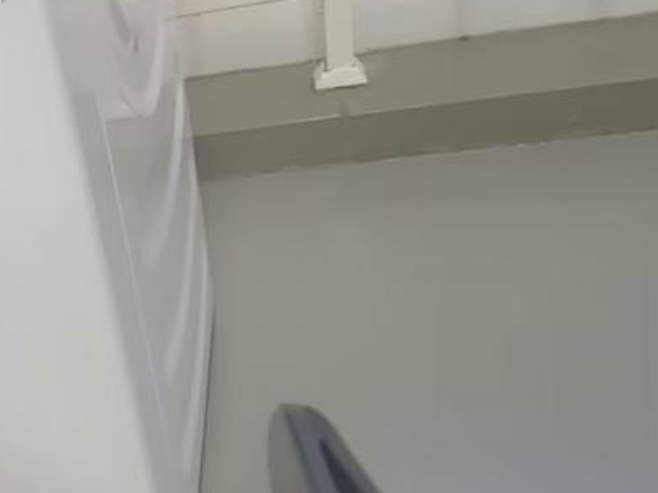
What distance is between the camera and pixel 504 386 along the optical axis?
79.7cm

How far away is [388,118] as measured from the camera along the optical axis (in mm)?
1171

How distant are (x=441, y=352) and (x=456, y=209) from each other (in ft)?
0.913

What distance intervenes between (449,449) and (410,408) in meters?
0.058

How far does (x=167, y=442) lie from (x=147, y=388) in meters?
0.065

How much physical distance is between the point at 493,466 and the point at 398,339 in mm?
180

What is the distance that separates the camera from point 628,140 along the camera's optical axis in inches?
46.64

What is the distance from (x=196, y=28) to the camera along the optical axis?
4.072 feet

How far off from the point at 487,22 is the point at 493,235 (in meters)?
0.457

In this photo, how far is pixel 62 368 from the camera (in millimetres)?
455

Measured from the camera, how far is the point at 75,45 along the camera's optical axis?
15.21 inches

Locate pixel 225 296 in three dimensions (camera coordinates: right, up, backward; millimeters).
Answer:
(-115, -57, -950)

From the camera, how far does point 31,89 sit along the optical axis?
0.371 metres

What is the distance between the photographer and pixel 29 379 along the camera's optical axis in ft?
1.499

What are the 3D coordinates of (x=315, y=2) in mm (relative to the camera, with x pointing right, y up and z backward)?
(-23, 345, -1249)

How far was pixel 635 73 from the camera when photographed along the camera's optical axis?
1209 millimetres

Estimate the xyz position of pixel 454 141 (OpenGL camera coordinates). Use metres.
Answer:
(0.154, 0.135, -1.194)
